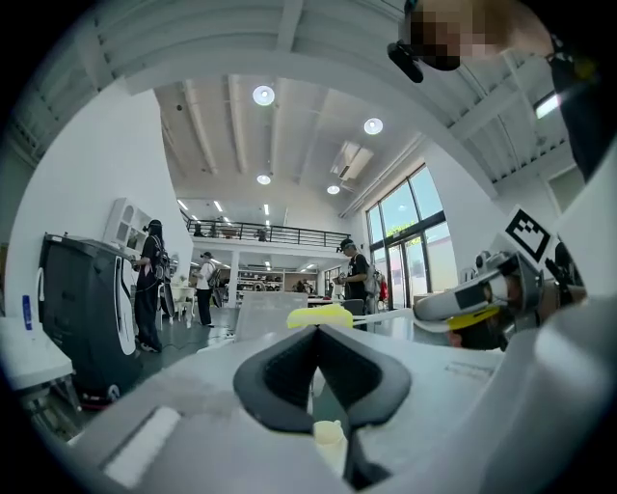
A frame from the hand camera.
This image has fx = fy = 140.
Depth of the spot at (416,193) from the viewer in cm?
371 cm
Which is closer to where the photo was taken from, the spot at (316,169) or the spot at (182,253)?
the spot at (182,253)
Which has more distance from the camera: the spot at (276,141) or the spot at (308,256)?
the spot at (308,256)
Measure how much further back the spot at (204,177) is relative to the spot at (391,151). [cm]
136 cm
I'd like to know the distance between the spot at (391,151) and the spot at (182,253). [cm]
680 cm
